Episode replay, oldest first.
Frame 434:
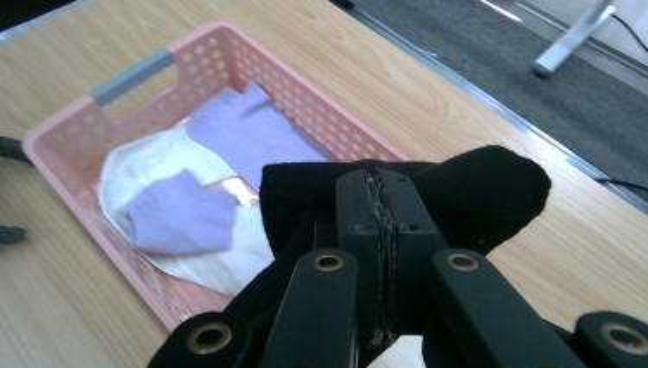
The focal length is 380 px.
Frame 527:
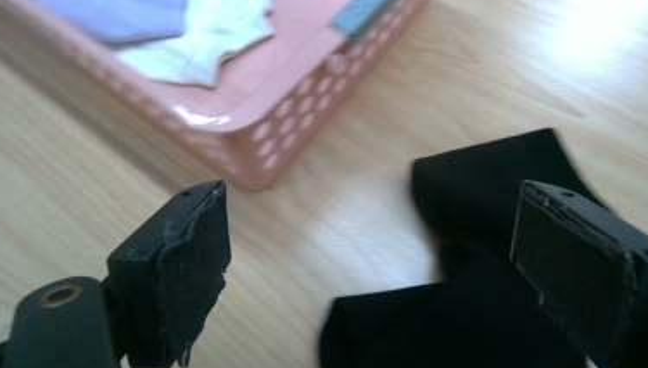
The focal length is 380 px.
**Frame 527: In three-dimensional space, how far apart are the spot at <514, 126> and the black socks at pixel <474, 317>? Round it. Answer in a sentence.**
It's about 12cm.

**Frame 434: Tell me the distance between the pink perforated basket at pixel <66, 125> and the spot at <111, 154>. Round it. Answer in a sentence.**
They're about 5cm apart.

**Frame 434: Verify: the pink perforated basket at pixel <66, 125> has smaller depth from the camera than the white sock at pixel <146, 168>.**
Yes

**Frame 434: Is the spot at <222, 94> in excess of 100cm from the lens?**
No

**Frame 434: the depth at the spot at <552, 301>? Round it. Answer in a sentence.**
I'd estimate 33cm.

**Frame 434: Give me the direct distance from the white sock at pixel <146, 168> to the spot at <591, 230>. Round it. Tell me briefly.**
Around 45cm, point to point.

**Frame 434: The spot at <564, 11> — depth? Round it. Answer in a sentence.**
It's 138cm away.

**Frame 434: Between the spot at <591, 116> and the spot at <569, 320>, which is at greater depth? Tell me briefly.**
The spot at <591, 116>.

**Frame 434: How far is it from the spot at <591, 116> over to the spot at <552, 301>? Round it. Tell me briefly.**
Looks like 111cm.

